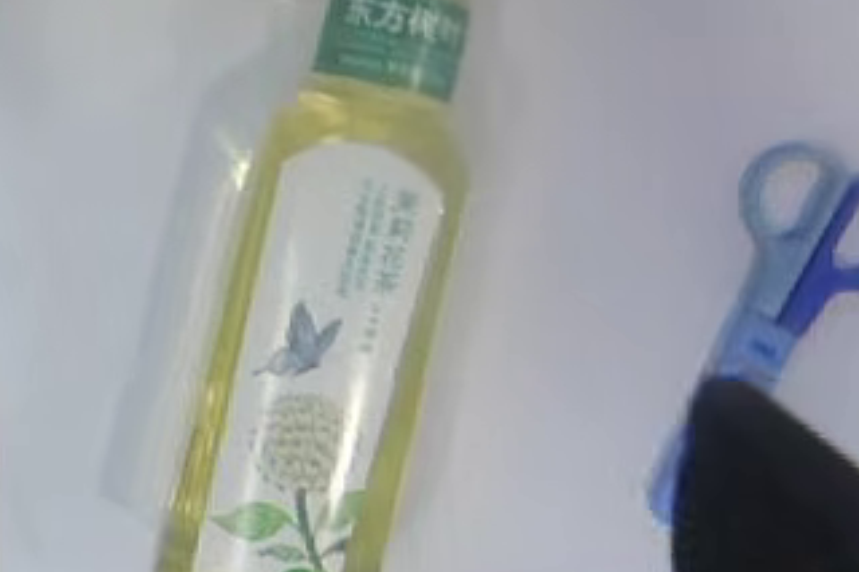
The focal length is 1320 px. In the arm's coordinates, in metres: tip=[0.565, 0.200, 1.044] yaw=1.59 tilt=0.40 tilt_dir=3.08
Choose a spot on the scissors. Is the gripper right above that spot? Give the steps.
Scissors: pixel (801, 272)
Spot straight below the gripper: (290, 275)
Error right in the image ~ 0.156 m
Error up in the image ~ -0.001 m
Image right, in the arm's axes = (cos(yaw), sin(yaw)) = (cos(1.59), sin(1.59)) = (-0.019, 1.000)
Image up, in the arm's axes = (-sin(yaw), cos(yaw)) = (-1.000, -0.019)
Move = error right * image right + error up * image up = 0.156 * (-0.019, 1.000) + (-0.001) * (-1.000, -0.019) = (-0.002, 0.156) m
Target = tip + move = (0.565, 0.200) + (-0.002, 0.156) = (0.563, 0.356) m
Length of the move = sqrt((-0.002)**2 + 0.156**2) = 0.156 m
Lined up (within 0.02 m)? 0.156 >= 0.02, so no
